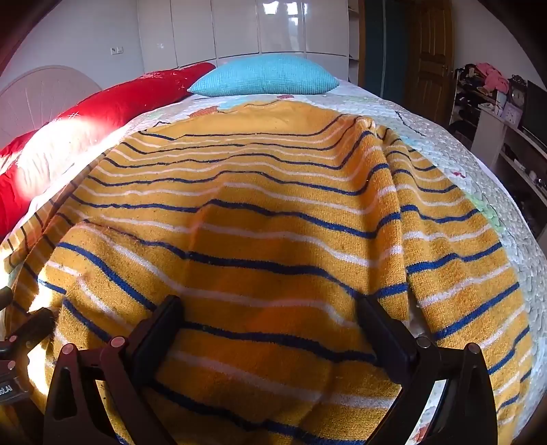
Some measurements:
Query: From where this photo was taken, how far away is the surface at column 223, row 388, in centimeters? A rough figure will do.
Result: approximately 7 centimeters
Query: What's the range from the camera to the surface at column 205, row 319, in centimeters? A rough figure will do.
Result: approximately 9 centimeters
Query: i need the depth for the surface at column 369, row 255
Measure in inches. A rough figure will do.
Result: approximately 4 inches
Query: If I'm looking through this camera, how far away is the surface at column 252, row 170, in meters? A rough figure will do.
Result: approximately 0.18 meters
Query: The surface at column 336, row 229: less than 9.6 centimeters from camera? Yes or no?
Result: no
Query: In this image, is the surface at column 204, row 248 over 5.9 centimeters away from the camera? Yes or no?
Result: yes
